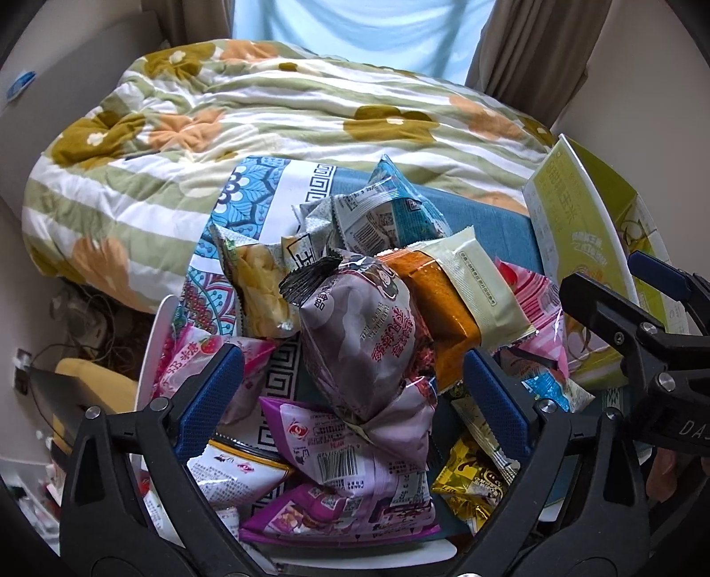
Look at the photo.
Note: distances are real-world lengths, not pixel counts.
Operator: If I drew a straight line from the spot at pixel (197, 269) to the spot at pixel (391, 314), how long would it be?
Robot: Approximately 21.3 centimetres
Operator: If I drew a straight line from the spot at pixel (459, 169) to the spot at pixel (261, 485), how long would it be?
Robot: Approximately 70.7 centimetres
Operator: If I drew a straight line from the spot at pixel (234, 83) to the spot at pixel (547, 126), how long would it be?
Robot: Approximately 153.1 centimetres
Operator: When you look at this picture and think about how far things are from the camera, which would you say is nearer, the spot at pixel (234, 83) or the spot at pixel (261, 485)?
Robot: The spot at pixel (261, 485)
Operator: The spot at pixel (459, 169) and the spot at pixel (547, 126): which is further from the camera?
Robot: The spot at pixel (547, 126)
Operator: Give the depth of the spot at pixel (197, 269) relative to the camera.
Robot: Approximately 24.0 centimetres
